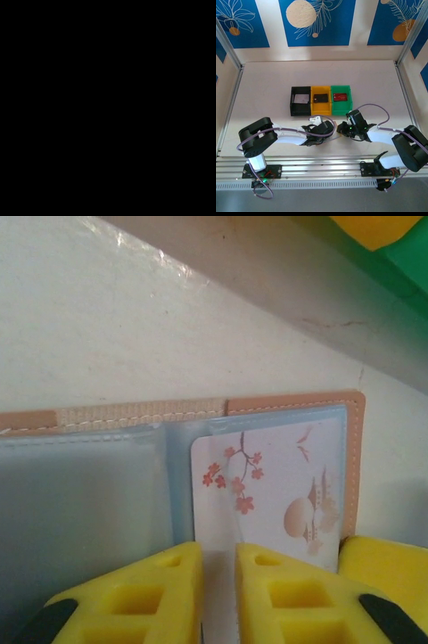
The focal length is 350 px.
Operator: Am I closer to the tan card holder @ x=283, y=405 or to the white credit card @ x=273, y=485?
[A] the tan card holder
[B] the white credit card
Robot: [B]
